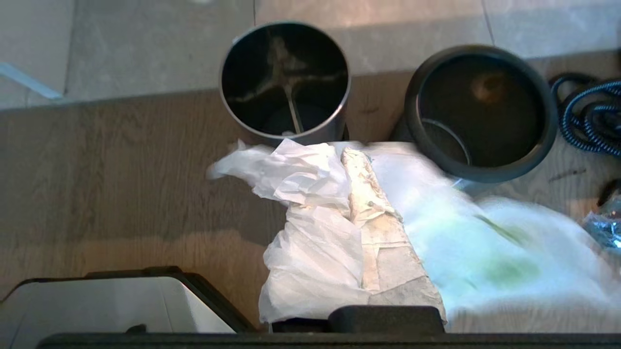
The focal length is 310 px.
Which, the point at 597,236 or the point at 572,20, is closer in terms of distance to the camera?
the point at 597,236

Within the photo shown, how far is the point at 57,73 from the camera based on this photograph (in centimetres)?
79.4

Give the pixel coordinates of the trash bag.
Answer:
(310, 243)

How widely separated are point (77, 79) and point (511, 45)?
1.129 metres

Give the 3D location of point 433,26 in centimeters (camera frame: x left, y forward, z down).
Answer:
(-31.9, 81.5, -39.3)

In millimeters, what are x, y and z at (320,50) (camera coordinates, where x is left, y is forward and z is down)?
(-14, 514, -207)

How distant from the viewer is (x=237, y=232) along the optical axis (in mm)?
711

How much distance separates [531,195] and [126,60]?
1060mm

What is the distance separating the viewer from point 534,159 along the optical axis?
1.371ft

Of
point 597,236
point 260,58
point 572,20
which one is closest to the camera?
point 260,58

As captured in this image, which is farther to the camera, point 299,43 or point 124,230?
point 124,230

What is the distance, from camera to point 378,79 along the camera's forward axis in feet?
2.582

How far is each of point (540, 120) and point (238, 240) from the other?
23.65 inches

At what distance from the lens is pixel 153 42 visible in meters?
0.840

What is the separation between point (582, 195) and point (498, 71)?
0.463 m

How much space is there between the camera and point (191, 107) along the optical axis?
0.789 meters

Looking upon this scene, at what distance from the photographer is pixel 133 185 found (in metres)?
0.749

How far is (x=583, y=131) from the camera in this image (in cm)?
71.4
